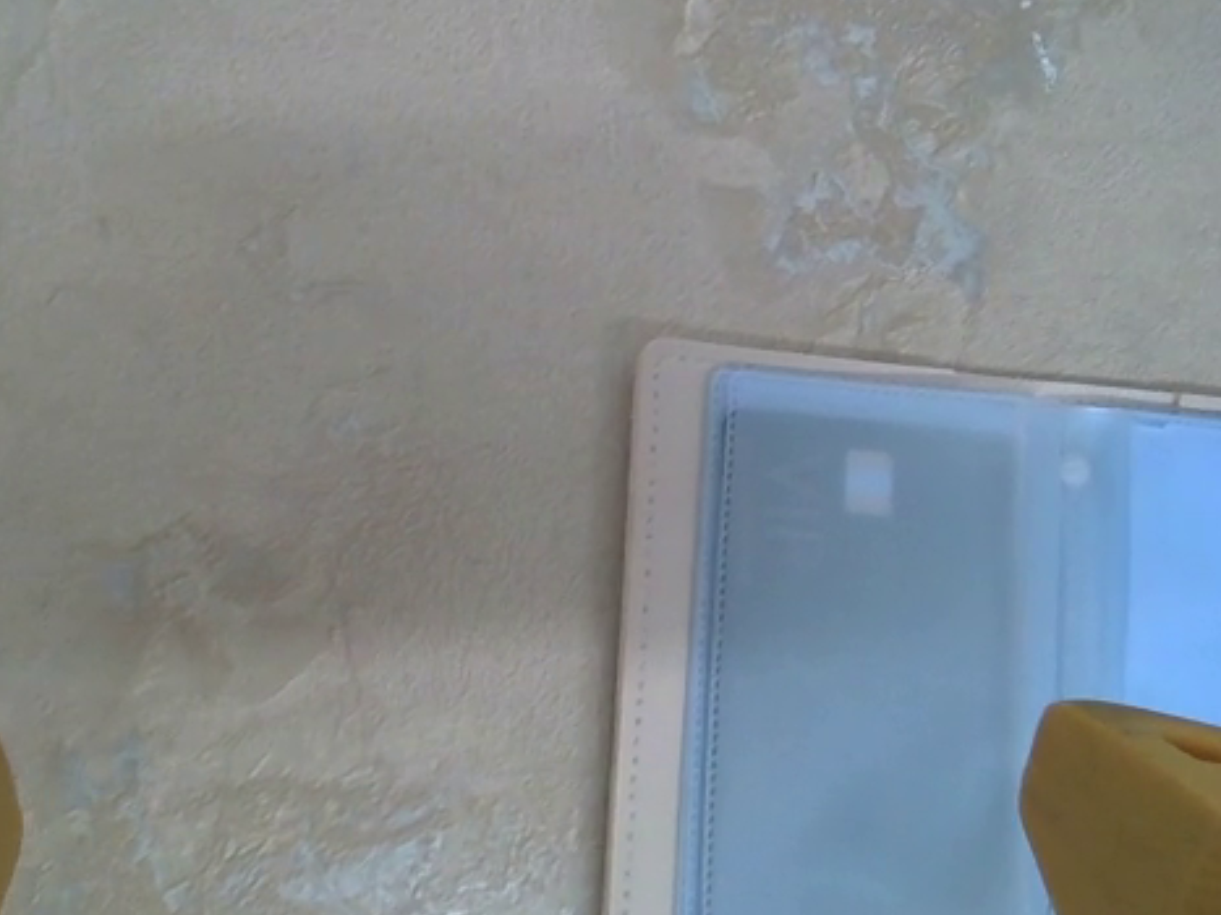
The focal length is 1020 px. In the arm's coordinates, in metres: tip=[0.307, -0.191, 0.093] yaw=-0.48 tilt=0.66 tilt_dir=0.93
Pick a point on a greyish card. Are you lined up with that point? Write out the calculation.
Greyish card: at (864, 654)
Spot straight below the gripper: (448, 679)
Error right in the picture: about 0.072 m
Error up in the picture: about 0.003 m
Picture right, in the arm's axes = (cos(yaw), sin(yaw)) = (cos(-0.48), sin(-0.48)) = (0.887, -0.462)
Picture up, in the arm's axes = (-sin(yaw), cos(yaw)) = (0.462, 0.887)
Move = error right * picture right + error up * picture up = 0.072 * (0.887, -0.462) + 0.003 * (0.462, 0.887) = (0.065, -0.031) m
Target = tip + move = (0.307, -0.191) + (0.065, -0.031) = (0.372, -0.222) m
Distance to move = sqrt(0.065^2 + (-0.031)^2) = 0.072 m
Lined up (within 0.02 m)? 0.072 >= 0.02, so no
